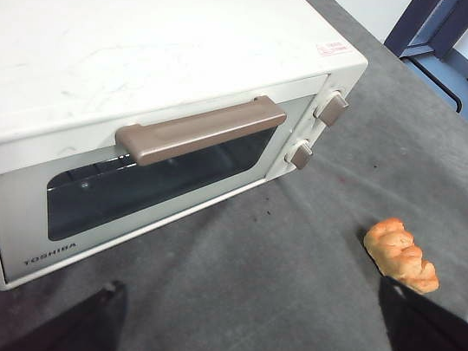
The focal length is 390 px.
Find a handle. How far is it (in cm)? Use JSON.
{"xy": [164, 140], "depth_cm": 25.1}
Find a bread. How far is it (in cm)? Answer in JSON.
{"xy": [399, 259], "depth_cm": 48.2}
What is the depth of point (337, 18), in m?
0.977
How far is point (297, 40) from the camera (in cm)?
36.9
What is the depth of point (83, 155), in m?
0.248
